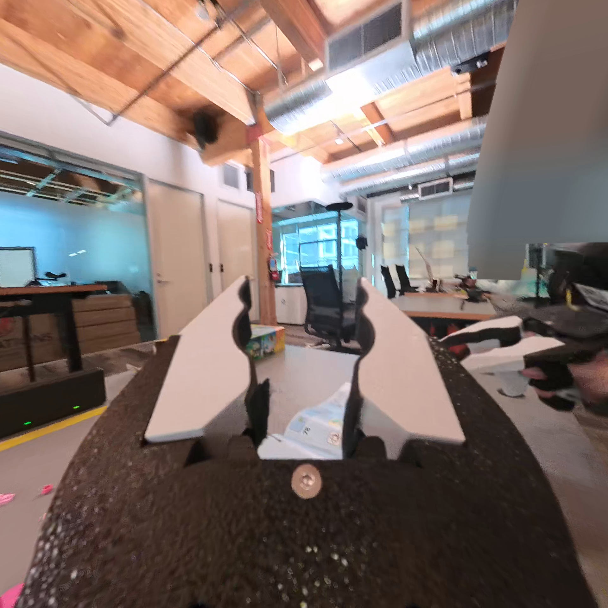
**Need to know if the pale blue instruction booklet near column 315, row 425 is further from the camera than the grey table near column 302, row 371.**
No

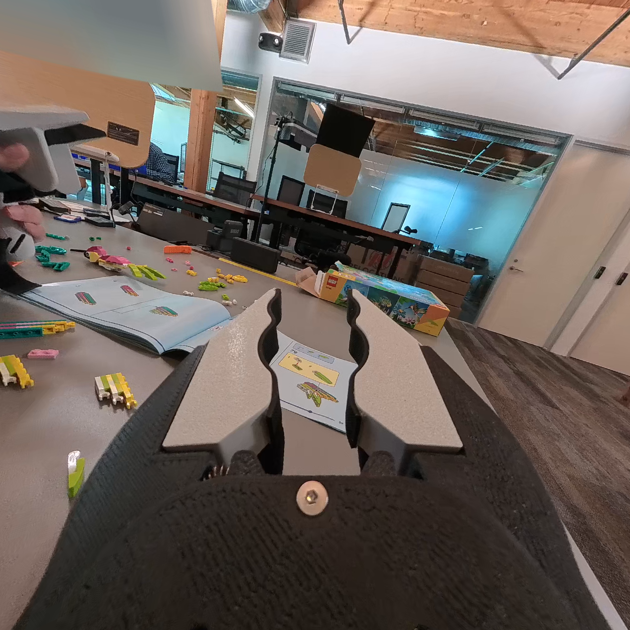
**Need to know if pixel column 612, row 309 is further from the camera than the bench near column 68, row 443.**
Yes

